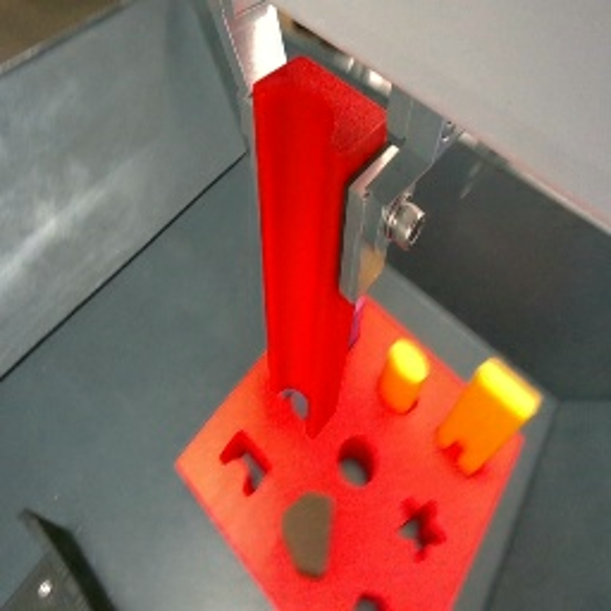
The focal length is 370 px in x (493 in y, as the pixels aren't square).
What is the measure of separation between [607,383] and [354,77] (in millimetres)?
357

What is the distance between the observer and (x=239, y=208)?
1.776ft

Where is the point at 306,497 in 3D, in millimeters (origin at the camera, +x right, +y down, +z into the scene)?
(6, 107, 277)

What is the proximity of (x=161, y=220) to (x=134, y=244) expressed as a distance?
1.72 inches

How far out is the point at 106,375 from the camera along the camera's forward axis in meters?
0.427

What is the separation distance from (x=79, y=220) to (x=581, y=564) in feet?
1.908

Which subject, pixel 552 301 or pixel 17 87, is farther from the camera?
pixel 17 87

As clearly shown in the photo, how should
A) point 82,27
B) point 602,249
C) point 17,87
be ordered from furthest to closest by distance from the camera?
point 82,27 → point 17,87 → point 602,249

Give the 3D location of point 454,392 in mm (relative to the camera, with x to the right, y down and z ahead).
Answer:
(155, 65, 368)

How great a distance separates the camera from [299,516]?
271 millimetres

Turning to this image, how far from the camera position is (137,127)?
1.635 ft

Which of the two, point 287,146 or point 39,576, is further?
point 39,576

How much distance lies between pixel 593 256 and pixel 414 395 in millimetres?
185

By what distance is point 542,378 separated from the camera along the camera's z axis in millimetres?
419

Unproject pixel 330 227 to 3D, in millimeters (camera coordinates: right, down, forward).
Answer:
(11, -21, 133)

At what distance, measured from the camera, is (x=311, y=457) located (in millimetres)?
340

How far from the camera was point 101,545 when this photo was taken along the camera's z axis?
0.352 meters

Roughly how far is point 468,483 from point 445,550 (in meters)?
0.051

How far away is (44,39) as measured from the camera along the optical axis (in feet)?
1.444

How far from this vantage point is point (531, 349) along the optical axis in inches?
16.22

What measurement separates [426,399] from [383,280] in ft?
0.511

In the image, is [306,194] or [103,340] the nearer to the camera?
[306,194]

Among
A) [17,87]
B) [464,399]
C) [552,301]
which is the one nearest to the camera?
[464,399]
